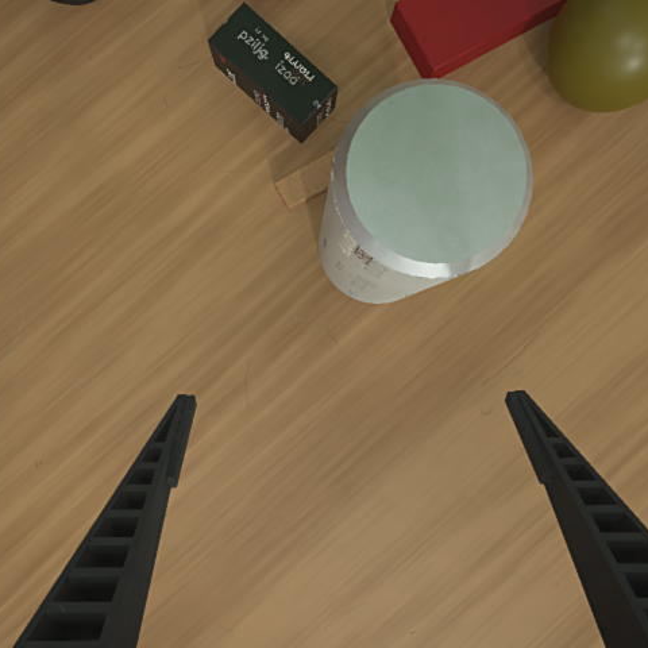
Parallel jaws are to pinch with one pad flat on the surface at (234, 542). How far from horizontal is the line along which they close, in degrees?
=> 90 degrees
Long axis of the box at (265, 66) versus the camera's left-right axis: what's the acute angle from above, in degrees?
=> 42 degrees
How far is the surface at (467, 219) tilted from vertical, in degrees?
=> 90 degrees
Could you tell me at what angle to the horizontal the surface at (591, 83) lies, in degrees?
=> 76 degrees
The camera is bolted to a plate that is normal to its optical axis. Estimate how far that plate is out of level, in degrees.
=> 3 degrees
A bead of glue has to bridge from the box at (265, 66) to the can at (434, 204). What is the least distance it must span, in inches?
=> 1.5 in
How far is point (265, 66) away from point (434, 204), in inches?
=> 6.0 in
